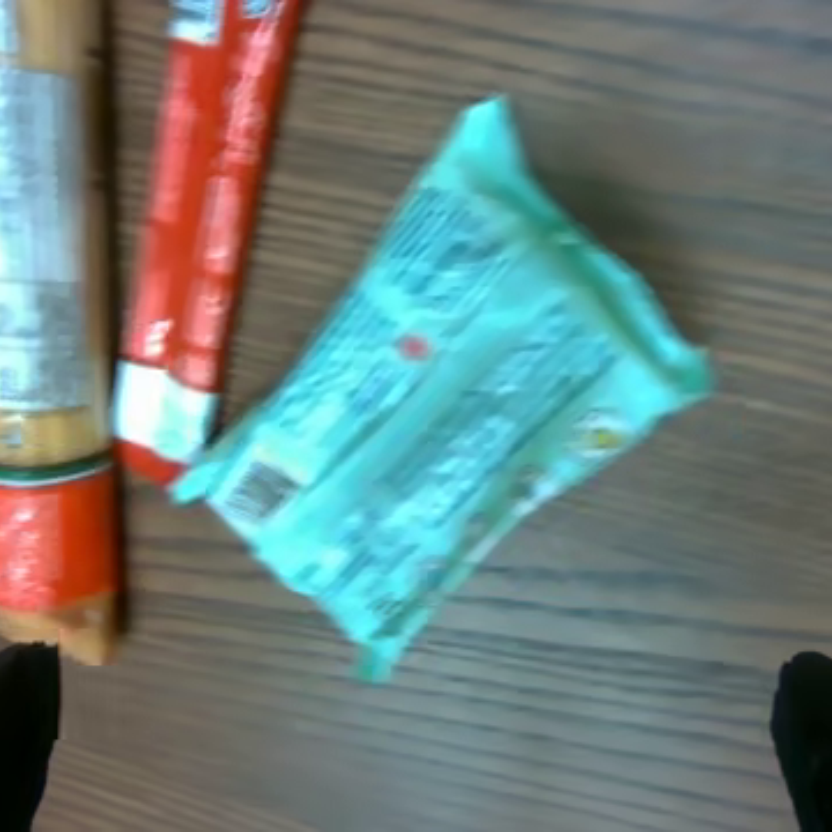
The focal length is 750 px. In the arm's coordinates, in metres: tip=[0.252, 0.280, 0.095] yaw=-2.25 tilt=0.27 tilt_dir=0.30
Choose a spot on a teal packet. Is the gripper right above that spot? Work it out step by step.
Teal packet: pixel (440, 368)
Going straight down, the gripper lands at: (499, 474)
Error right in the image ≈ -0.014 m
Error up in the image ≈ 0.024 m
Image right, in the arm's axes = (cos(yaw), sin(yaw)) = (cos(-2.25), sin(-2.25)) = (-0.628, -0.778)
Image up, in the arm's axes = (-sin(yaw), cos(yaw)) = (0.778, -0.628)
Move = error right × image right + error up × image up = -0.014 × (-0.628, -0.778) + 0.024 × (0.778, -0.628) = (0.027, -0.004) m
New position = tip + move = (0.252, 0.280) + (0.027, -0.004) = (0.279, 0.276) m
Length of the move = √(0.027² + (-0.004)²) = 0.027 m
Lined up (within 0.02 m)? 0.027 ≥ 0.02, so no
